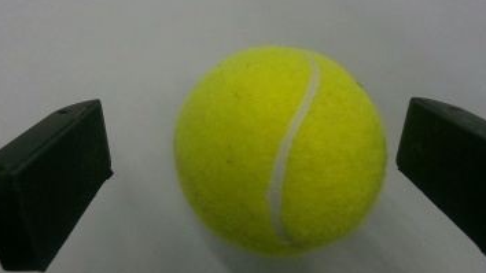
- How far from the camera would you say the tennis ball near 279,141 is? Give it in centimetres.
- 6.9 cm
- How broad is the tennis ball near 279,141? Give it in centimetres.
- 5.7 cm
